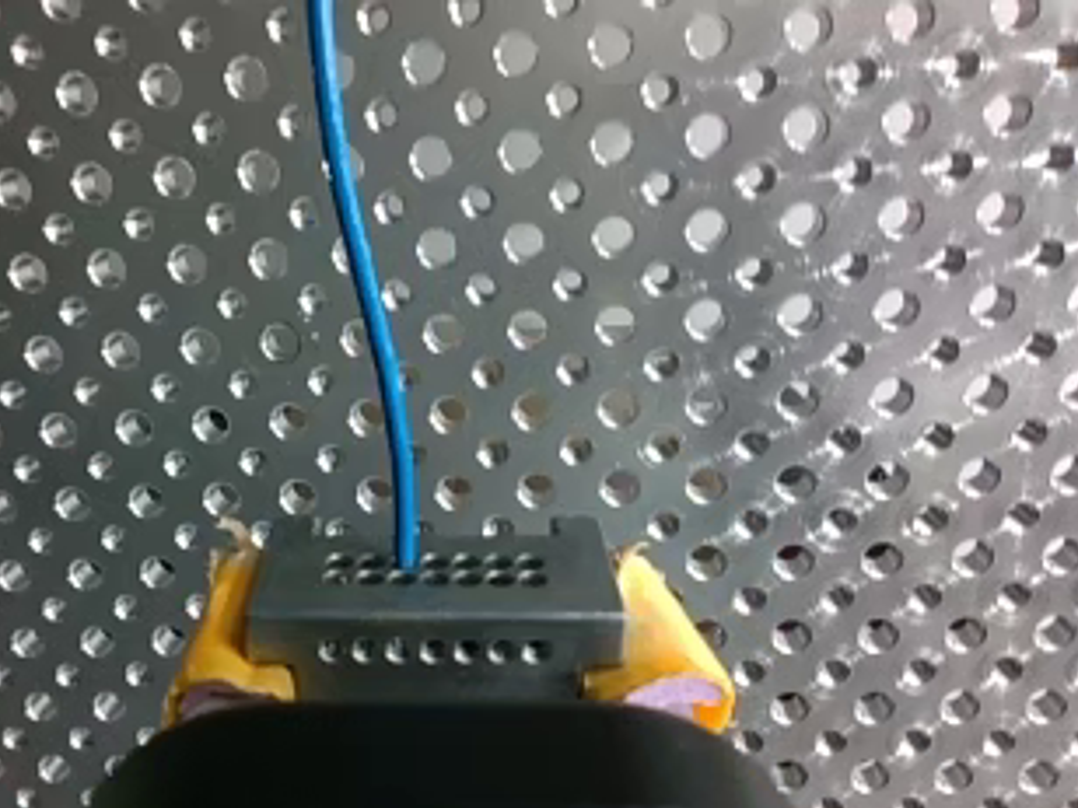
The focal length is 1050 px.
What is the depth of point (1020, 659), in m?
0.255
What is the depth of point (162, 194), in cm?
24.6
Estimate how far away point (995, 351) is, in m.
0.233
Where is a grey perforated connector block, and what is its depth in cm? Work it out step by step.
Location: (488, 624)
Edges: (250, 610), (621, 610)
Apparent size = 621 - 250 = 371 px
Real size ≈ 4.0 cm
Depth = focal length * real size / apparent size = 1050 * 4.0 / 371 = 11.3 cm
